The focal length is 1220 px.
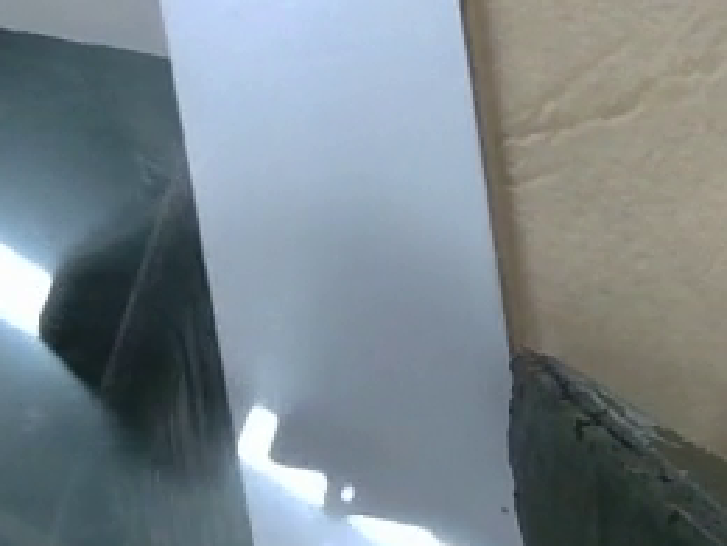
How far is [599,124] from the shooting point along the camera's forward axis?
0.15 metres

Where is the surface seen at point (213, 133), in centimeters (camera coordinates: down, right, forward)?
(-1.8, -1.9, 15.3)

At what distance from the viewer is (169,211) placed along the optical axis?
0.16 m

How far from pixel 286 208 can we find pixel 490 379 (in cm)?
3.3

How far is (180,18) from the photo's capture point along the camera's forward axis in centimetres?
15.0

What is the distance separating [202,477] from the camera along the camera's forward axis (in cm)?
16.5

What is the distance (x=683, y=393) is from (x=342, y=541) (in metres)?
0.05

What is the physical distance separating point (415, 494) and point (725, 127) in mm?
60

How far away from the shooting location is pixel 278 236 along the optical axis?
0.15 m

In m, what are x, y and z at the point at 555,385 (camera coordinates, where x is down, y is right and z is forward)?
(0.012, 0.020, 0.135)

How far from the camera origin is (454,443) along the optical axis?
0.16 meters

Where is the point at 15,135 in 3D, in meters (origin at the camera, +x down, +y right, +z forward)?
(-0.018, -0.046, 0.157)

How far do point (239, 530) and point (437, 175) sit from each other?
56 mm

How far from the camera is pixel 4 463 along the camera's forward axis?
0.17 m

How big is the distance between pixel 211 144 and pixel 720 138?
62 mm

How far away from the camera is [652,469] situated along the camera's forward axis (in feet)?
0.35

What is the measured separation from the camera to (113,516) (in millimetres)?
169
